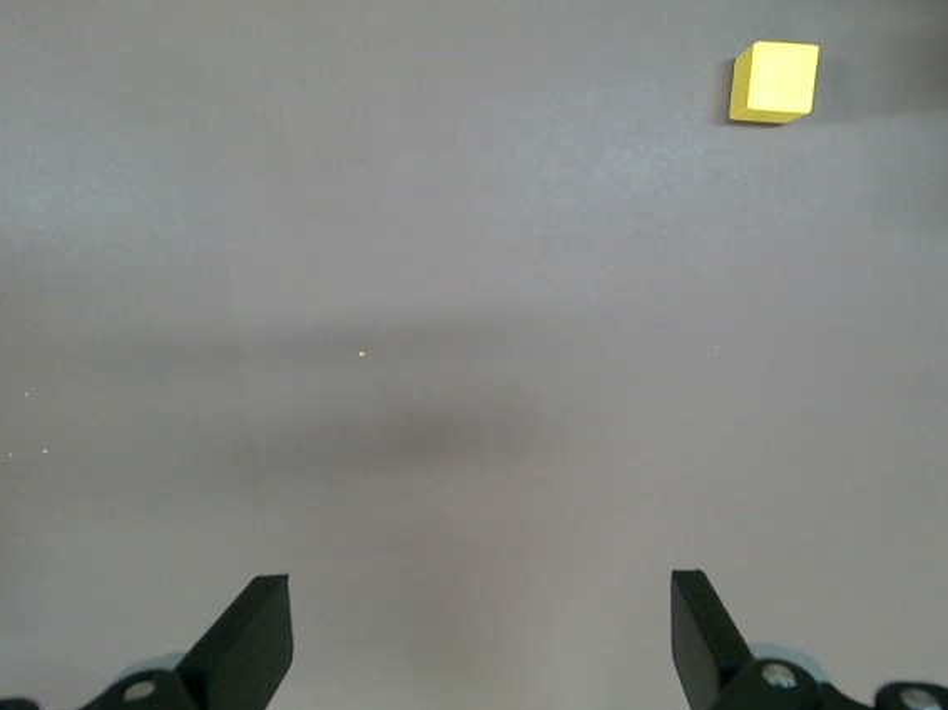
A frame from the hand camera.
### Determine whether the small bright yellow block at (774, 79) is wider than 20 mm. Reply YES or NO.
YES.

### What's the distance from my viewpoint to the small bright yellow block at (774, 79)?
Around 19.1 in.

